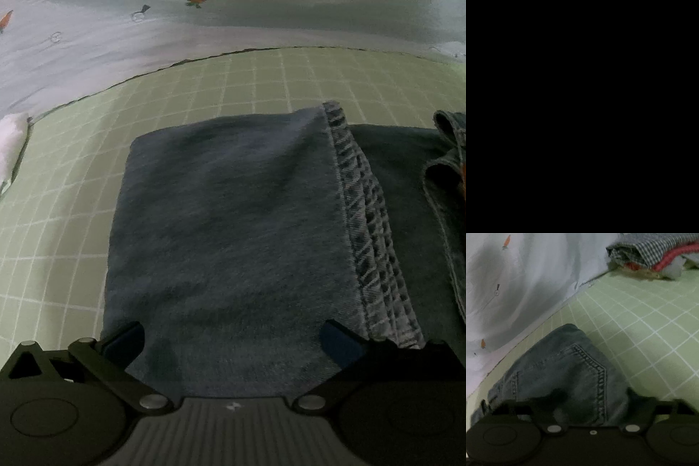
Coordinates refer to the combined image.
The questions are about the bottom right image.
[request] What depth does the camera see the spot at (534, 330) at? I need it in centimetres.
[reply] 50.6 centimetres, roughly.
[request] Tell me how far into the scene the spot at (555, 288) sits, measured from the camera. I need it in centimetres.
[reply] Estimated at 50.4 centimetres.
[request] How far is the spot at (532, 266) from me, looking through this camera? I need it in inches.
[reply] Estimated at 16.8 inches.
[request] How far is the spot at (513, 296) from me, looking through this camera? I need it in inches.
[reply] Depth: 18.1 inches.
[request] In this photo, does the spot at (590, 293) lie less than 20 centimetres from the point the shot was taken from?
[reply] no
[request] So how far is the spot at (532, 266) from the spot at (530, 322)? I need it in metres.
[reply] Roughly 0.234 metres.
